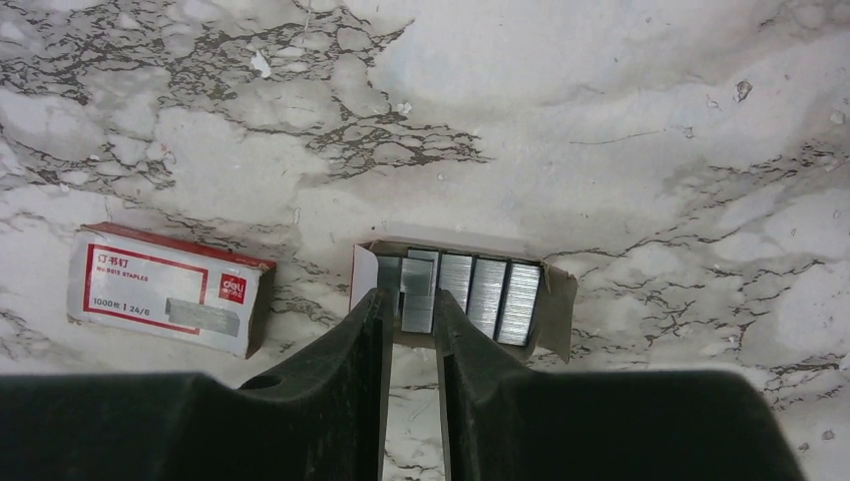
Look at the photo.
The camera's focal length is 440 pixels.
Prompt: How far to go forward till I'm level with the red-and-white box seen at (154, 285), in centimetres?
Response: 1.0 centimetres.

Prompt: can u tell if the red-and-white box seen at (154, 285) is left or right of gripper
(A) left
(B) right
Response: A

